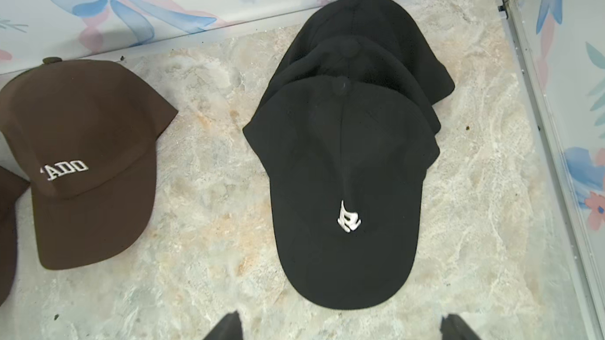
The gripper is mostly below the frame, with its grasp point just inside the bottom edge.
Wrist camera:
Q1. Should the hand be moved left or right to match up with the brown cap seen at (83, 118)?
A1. Left.

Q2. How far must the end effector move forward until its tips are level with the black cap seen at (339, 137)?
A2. 166 mm.

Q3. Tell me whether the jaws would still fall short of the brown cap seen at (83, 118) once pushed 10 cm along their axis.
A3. Yes.

